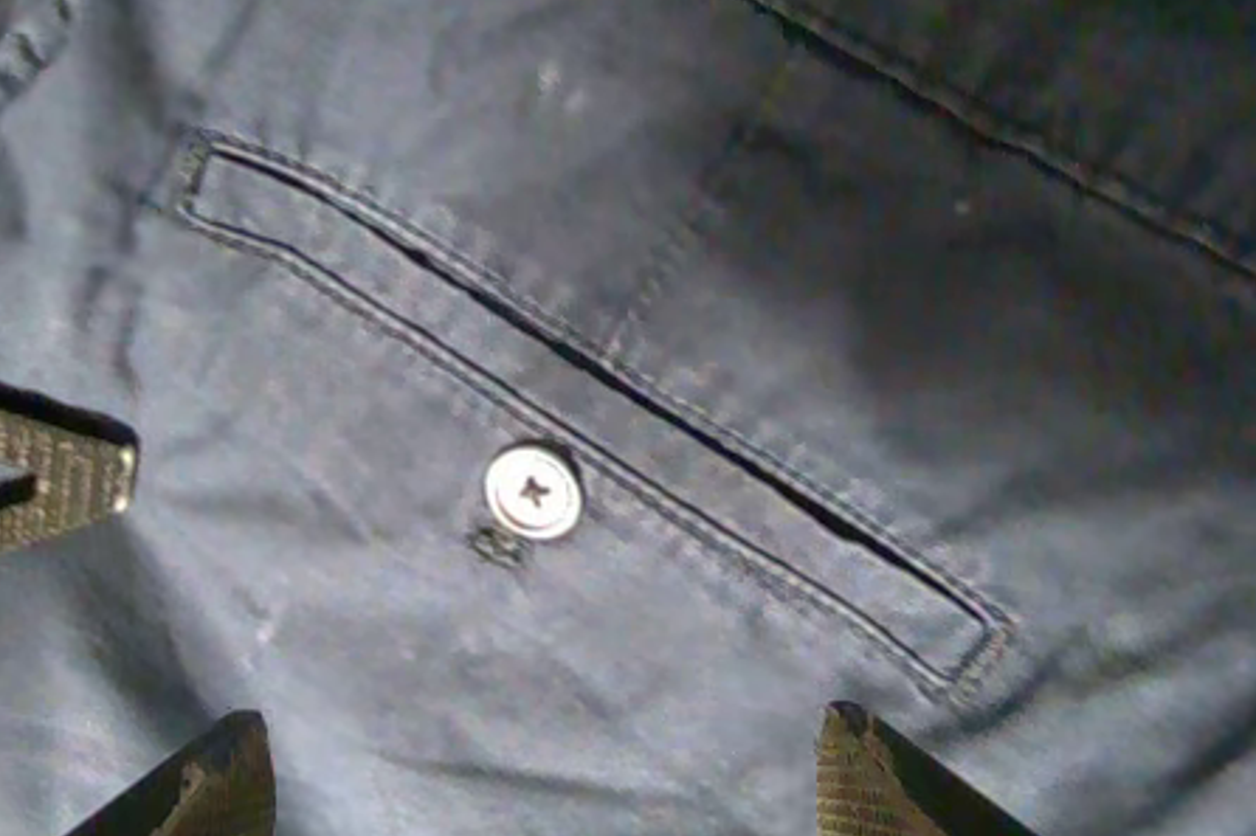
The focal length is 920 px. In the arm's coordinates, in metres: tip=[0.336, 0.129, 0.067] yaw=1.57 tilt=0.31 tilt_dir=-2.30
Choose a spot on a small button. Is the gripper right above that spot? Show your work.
Small button: pixel (533, 488)
Spot straight below the gripper: (629, 560)
Offset right in the image ≈ -0.017 m
Offset up in the image ≈ 0.012 m
Image right, in the arm's axes = (cos(yaw), sin(yaw)) = (cos(1.57), sin(1.57)) = (0.001, 1.000)
Image up, in the arm's axes = (-sin(yaw), cos(yaw)) = (-1.000, 0.001)
Move = offset right × image right + offset up × image up = -0.017 × (0.001, 1.000) + 0.012 × (-1.000, 0.001) = (-0.012, -0.017) m
Target = tip + move = (0.336, 0.129) + (-0.012, -0.017) = (0.324, 0.112) m
Length of the move = √((-0.012)² + (-0.017)²) = 0.021 m
Lined up (within 0.02 m)? 0.021 ≥ 0.02, so no
